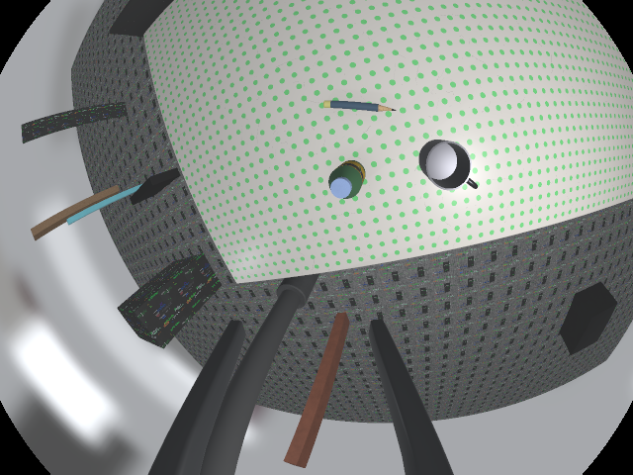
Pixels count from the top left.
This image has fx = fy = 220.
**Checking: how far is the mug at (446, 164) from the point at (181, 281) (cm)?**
around 213.3 centimetres

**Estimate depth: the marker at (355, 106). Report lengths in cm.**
around 34.7 centimetres

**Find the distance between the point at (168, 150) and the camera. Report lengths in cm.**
around 165.4 centimetres

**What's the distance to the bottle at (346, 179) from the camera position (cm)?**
around 31.3 centimetres

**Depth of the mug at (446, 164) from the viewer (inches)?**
around 13.9 inches

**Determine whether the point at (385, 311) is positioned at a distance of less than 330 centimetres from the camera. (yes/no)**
yes

